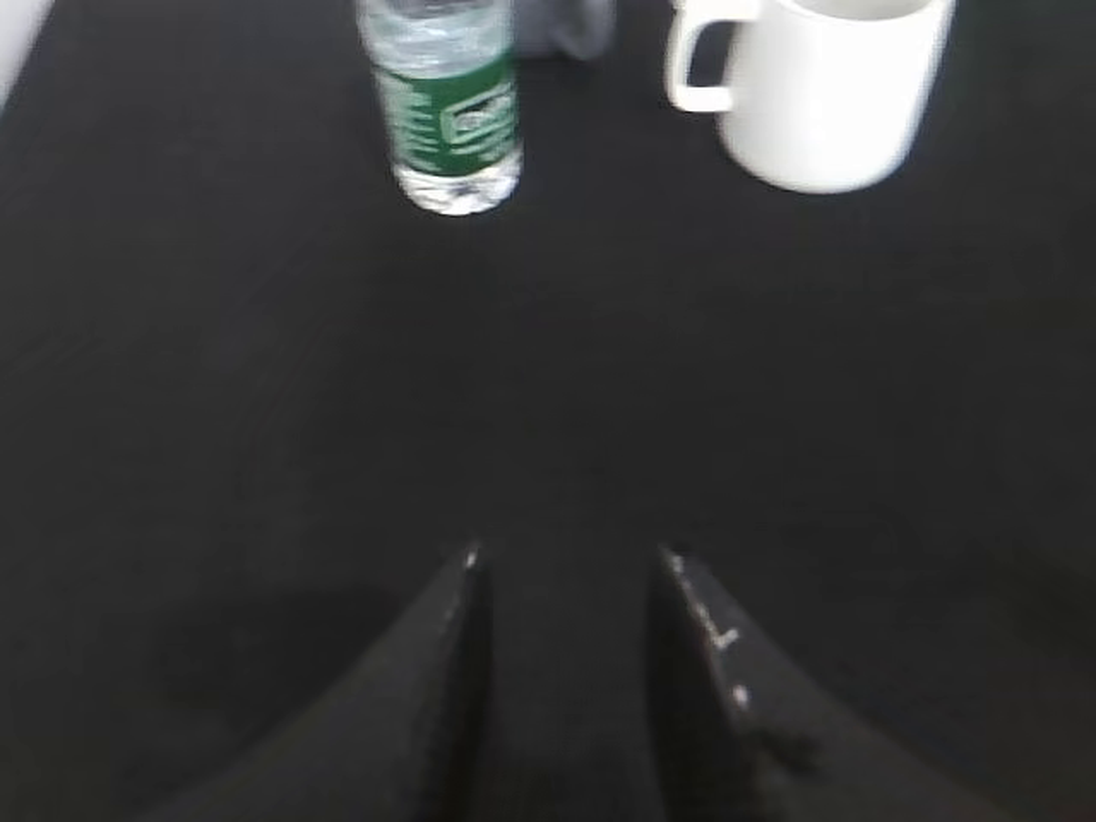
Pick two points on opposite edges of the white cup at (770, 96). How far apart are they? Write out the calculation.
True size: about 11.3 cm
Edge pixels: (668, 96), (925, 96)
Apparent size = 925 - 668 = 257 px
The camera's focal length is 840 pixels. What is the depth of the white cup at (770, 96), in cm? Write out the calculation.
Distance from the camera = focal length * true size / apparent size = 840 * 11.3 / 257 = 36.9 cm
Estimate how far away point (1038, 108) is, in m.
0.436
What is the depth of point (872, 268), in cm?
37.0
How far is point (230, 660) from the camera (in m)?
0.274
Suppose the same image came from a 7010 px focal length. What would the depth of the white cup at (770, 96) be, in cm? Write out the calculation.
Distance from the camera = focal length * true size / apparent size = 7010 * 11.3 / 257 = 308.2 cm
